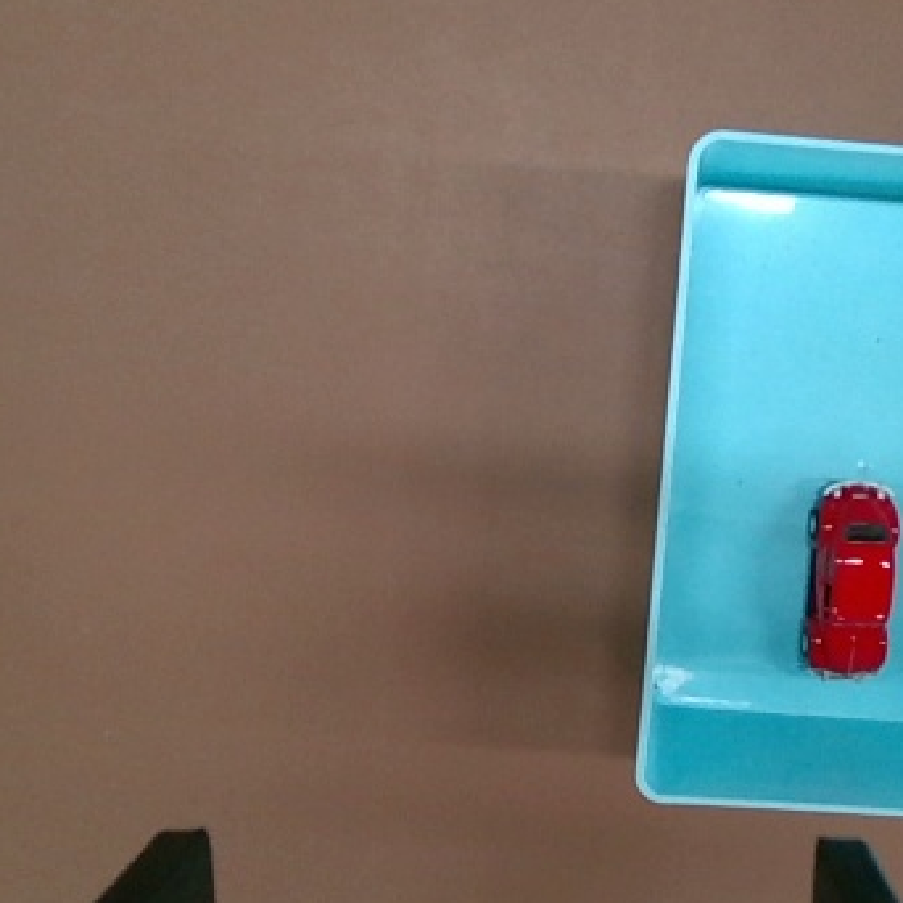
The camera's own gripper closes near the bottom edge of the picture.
Along the direction of approach, how far does the toy near [856, 521] lie ahead of the tips (centimeters)? Use a full sentence. Along the tool axis, the toy near [856, 521] sits beyond the tool tip by 38.4 centimeters.
What side-to-side motion aligns the claw with the toy near [856, 521] (centimeters)? Use a full sentence. The side-to-side move that centers the gripper on the toy near [856, 521] is 15.7 centimeters to the right.
